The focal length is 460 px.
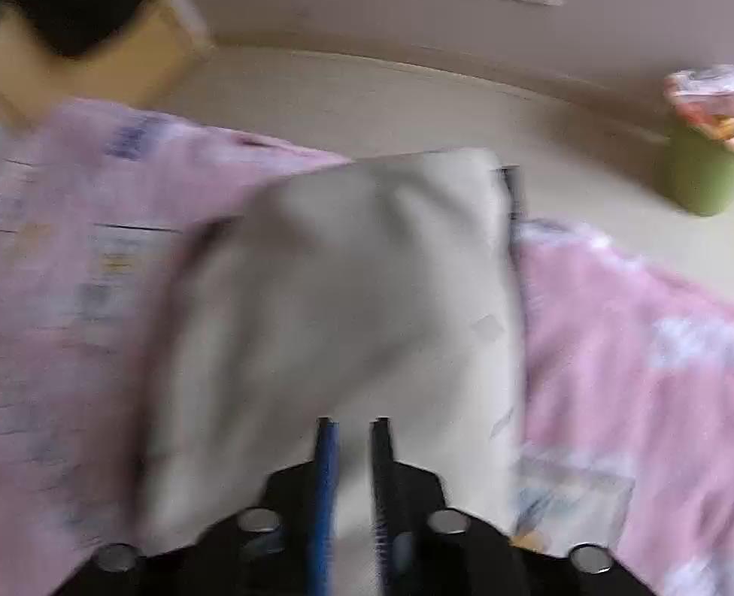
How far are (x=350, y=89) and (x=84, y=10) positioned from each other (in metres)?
1.025

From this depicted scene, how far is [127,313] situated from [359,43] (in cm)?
128.0

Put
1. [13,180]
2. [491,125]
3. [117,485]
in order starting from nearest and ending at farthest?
[117,485] < [13,180] < [491,125]

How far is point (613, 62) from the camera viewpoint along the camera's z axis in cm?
87.7

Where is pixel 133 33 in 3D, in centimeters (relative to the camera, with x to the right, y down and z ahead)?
(-98.7, -116.2, 157.8)

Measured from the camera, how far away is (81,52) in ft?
4.171

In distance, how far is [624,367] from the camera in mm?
320

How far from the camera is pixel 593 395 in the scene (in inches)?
12.54

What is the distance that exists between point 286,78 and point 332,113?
1.117 ft

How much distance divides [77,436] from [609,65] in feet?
4.030

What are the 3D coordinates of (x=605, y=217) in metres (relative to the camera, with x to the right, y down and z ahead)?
(0.522, -0.181, 0.912)

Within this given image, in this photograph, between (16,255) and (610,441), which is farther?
(16,255)

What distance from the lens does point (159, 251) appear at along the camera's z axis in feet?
1.593

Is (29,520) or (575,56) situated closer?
(29,520)

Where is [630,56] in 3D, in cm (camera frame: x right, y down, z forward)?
(60.6, -55.9, 83.1)

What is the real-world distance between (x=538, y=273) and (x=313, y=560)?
351mm

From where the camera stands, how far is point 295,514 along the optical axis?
0.083m

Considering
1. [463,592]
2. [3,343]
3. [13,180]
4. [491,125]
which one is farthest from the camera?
[491,125]

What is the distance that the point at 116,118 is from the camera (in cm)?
69.3

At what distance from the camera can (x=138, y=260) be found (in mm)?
493

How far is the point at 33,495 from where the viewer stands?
384mm

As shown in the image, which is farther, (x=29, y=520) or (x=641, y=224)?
(x=641, y=224)

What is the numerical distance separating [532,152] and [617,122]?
28.6 centimetres
